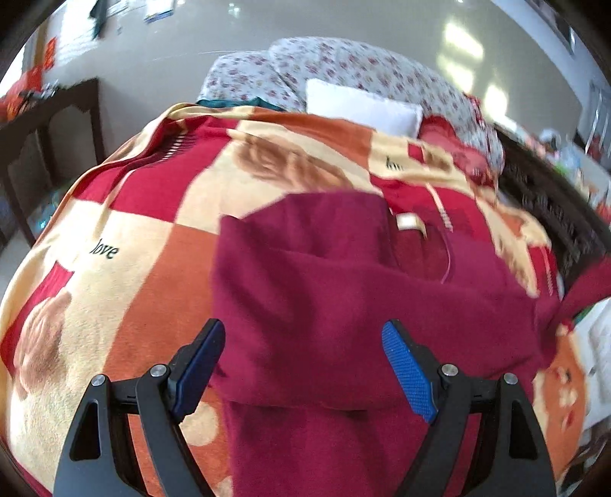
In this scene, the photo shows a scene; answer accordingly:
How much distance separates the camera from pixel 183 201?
22.8cm

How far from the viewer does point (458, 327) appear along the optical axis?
195 millimetres

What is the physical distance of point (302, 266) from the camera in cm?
20.2

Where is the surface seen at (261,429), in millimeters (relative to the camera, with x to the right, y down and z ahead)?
(-30, 121, 131)

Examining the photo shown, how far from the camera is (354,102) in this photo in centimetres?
62.3

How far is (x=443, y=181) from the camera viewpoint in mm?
413

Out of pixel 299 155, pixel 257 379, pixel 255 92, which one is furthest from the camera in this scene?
pixel 255 92

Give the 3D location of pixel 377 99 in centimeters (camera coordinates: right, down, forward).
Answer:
(25.0, -53.1, 63.5)

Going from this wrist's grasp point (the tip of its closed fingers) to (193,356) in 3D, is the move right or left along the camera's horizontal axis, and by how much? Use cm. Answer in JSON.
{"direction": "left", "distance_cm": 4.3}

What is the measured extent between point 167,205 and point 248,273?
138mm

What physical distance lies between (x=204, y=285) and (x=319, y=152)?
0.892 ft

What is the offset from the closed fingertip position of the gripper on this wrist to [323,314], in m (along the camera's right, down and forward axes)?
(0.016, 0.012, 0.054)

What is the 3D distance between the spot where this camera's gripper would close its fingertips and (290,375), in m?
0.048

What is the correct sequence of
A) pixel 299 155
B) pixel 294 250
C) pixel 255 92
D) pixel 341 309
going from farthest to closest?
1. pixel 255 92
2. pixel 299 155
3. pixel 294 250
4. pixel 341 309

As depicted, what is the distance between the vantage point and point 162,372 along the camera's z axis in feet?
0.219

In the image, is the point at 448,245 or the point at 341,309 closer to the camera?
the point at 341,309

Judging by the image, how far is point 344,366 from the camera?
15.6 centimetres

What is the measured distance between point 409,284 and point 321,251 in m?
0.092

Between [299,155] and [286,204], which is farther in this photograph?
[299,155]

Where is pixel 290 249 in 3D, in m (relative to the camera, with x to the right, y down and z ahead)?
(-0.012, -0.007, 0.206)

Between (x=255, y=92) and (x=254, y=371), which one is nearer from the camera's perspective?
(x=254, y=371)

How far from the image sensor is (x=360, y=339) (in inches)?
6.67

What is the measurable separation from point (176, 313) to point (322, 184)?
22.6 centimetres

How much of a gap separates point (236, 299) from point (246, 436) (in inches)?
4.07

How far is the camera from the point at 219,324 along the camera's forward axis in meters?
0.106

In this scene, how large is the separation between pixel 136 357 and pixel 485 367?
0.328 metres

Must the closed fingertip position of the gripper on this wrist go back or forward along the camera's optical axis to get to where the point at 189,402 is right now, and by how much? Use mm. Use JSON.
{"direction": "back", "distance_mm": 66}
